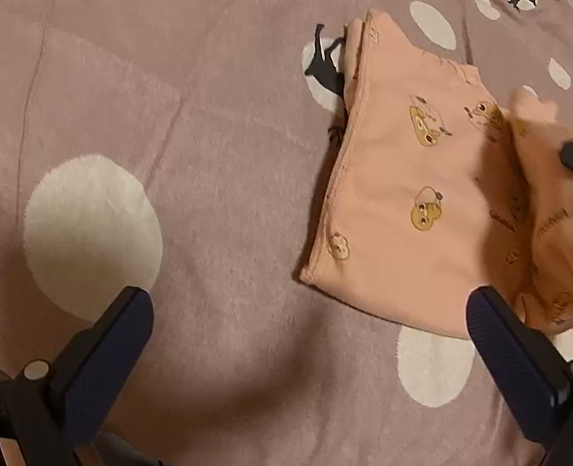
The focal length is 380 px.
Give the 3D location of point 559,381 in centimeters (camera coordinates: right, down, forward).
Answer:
(5.9, 3.5, 6.2)

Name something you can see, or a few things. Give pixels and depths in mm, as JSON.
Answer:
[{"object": "mauve polka-dot blanket", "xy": [129, 77], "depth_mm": 169}, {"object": "small peach garment", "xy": [410, 200], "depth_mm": 215}]

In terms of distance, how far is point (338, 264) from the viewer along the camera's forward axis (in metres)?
0.179

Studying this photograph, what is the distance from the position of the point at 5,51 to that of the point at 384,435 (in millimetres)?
289

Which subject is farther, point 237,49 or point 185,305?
point 237,49

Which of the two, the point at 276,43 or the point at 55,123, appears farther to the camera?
the point at 276,43

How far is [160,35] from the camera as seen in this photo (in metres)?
0.183

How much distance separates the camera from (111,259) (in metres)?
0.148

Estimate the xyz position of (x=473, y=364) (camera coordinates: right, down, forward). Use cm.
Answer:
(12.1, 9.1, 21.5)

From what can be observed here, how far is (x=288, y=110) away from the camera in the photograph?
0.206m

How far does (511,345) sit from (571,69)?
690 millimetres

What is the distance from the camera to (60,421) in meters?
0.061

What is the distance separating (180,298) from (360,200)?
0.353ft

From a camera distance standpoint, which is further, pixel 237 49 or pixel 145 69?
pixel 237 49

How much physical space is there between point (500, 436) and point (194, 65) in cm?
32.1

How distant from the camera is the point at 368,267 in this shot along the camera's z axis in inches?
7.46

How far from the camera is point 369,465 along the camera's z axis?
0.575ft

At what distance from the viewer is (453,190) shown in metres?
0.228
